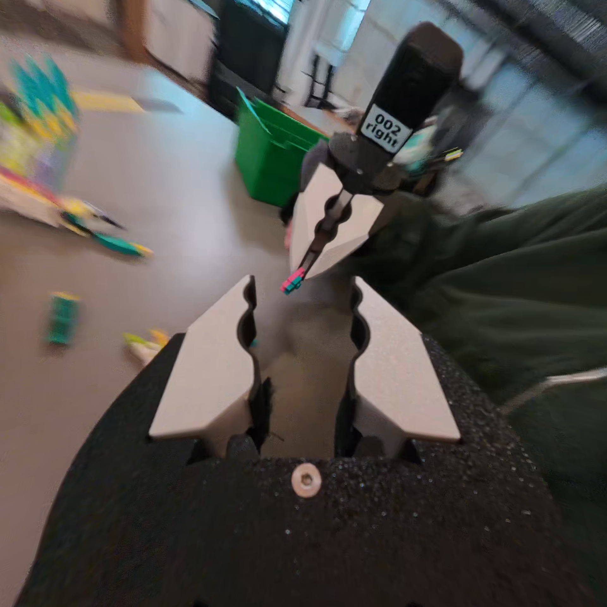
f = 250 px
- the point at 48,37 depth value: 2.257 m
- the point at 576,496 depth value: 0.128 m
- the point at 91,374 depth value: 0.159 m
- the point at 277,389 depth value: 0.210 m
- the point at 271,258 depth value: 0.336 m
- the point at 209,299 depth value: 0.242 m
